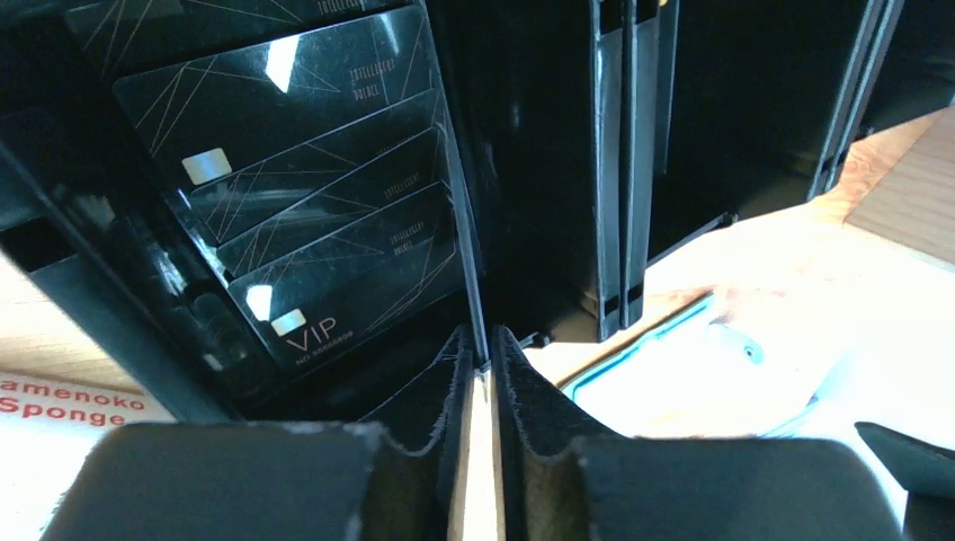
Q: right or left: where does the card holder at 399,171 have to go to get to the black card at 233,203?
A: left
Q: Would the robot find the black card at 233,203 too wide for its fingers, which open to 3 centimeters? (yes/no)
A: no
